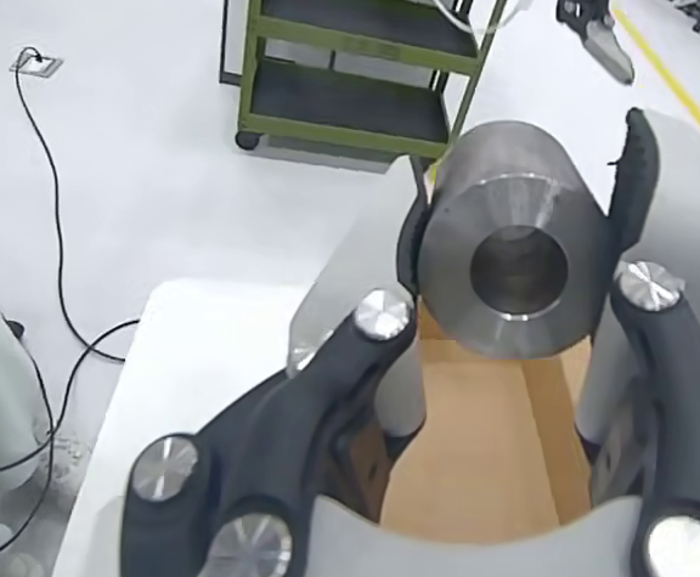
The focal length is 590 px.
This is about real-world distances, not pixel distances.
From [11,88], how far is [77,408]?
1.101 meters

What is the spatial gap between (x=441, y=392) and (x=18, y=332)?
990mm

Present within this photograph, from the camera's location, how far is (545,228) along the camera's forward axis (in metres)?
0.101

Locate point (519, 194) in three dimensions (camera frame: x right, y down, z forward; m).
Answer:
(0.029, -0.016, 0.100)

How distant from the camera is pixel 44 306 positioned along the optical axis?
139.2 centimetres

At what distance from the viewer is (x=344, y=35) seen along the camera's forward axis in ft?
4.869

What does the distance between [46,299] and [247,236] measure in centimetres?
43.2

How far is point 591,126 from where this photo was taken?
83.76 inches

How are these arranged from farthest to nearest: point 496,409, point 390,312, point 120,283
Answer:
1. point 120,283
2. point 496,409
3. point 390,312

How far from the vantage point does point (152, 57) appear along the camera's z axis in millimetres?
2034

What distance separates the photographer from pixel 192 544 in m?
0.079

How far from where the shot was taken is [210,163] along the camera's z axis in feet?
5.701

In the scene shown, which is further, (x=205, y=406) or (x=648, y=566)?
(x=205, y=406)

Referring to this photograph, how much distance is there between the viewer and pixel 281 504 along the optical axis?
0.239 ft

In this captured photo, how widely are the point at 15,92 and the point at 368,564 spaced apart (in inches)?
82.16

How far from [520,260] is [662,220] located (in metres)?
0.028

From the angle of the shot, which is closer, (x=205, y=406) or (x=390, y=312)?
(x=390, y=312)

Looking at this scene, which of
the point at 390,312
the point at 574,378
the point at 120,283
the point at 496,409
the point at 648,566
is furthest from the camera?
the point at 120,283

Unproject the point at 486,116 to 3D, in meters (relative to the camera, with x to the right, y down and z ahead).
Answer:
(0.471, -0.632, 2.065)

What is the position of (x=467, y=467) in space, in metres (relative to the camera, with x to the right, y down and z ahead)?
(0.114, 0.178, 0.619)

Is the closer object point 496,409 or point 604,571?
point 604,571

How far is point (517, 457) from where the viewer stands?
627mm
